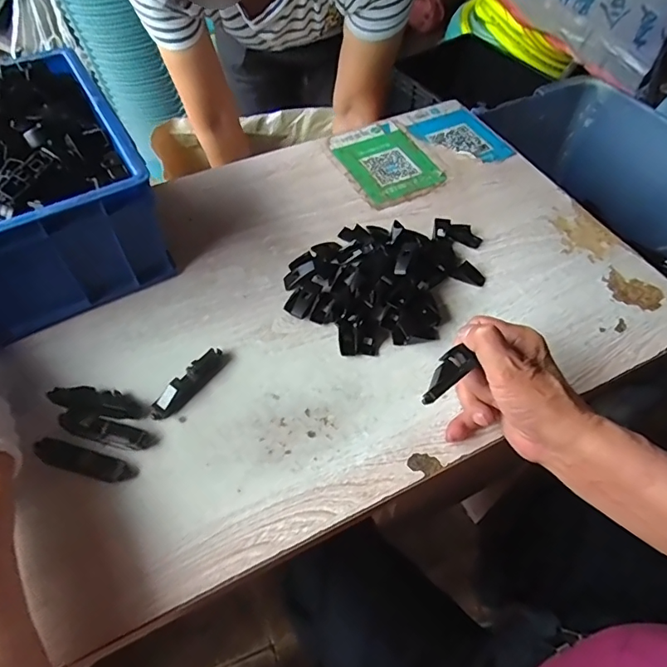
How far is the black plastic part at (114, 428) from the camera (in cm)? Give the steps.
Opposite edges: (58, 416), (157, 444)
Actual span ≈ 8.7 cm
Apparent span = √((157 − 58)² + (444 − 416)²) = 103 px
Focal length ≈ 500 px
Depth = focal length × actual span / apparent span = 500 × 8.7 / 103 = 42.2 cm
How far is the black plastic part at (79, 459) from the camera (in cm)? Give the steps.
Opposite edges: (33, 445), (134, 478)
Actual span ≈ 8.7 cm
Apparent span = √((134 − 33)² + (478 − 445)²) = 106 px
Depth = focal length × actual span / apparent span = 500 × 8.7 / 106 = 41.0 cm
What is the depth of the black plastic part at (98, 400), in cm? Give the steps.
Opposite edges: (47, 392), (150, 411)
Actual span ≈ 9.2 cm
Apparent span = √((150 − 47)² + (411 − 392)²) = 105 px
Depth = focal length × actual span / apparent span = 500 × 9.2 / 105 = 43.8 cm
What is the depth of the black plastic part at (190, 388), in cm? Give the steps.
Opposite edges: (152, 417), (222, 350)
Actual span ≈ 8.6 cm
Apparent span = √((222 − 152)² + (417 − 350)²) = 97 px
Depth = focal length × actual span / apparent span = 500 × 8.6 / 97 = 44.3 cm
